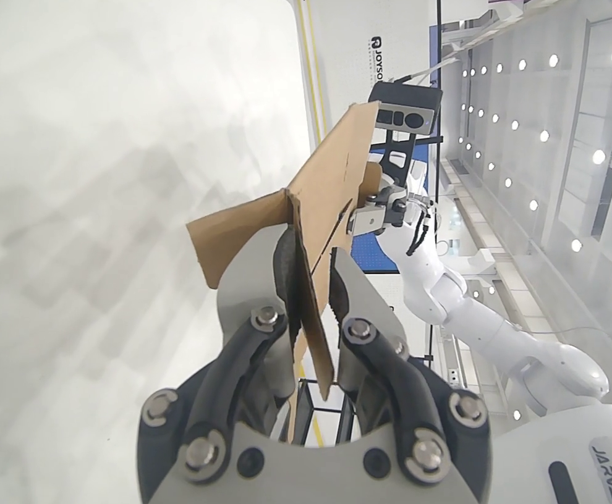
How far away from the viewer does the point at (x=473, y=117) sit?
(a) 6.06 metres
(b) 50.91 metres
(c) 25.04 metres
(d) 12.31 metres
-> (a) 6.06 metres
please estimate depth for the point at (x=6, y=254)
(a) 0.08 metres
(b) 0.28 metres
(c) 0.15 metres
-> (c) 0.15 metres
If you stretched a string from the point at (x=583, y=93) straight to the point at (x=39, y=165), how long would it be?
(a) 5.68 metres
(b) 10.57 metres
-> (a) 5.68 metres
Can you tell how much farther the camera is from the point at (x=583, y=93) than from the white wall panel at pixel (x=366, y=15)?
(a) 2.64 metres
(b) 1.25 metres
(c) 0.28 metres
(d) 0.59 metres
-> (b) 1.25 metres
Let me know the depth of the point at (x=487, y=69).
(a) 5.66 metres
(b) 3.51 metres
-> (a) 5.66 metres
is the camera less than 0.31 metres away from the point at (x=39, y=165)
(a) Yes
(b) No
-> (a) Yes
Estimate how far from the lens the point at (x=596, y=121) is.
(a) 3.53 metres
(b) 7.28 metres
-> (a) 3.53 metres
